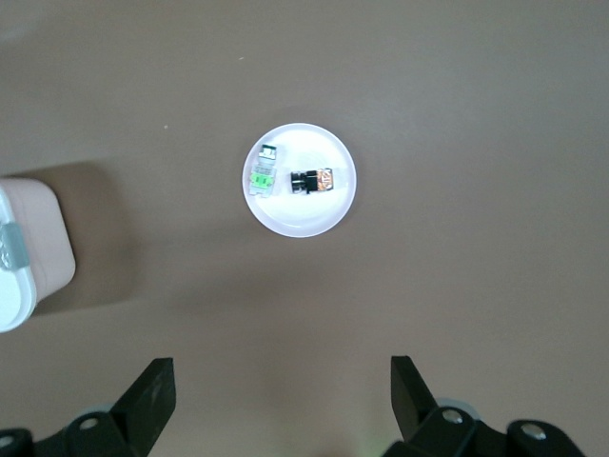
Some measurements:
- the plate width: 185 mm.
